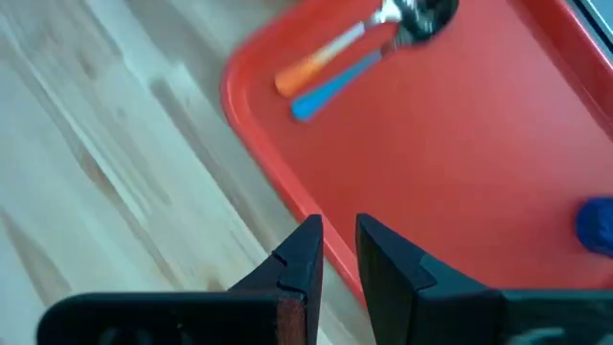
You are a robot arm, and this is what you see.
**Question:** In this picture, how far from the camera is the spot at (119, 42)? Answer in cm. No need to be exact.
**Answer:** 33 cm

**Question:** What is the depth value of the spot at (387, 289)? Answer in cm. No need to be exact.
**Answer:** 8 cm

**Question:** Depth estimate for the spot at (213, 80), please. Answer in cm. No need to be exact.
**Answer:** 33 cm

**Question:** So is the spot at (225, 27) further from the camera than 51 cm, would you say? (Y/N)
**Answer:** N

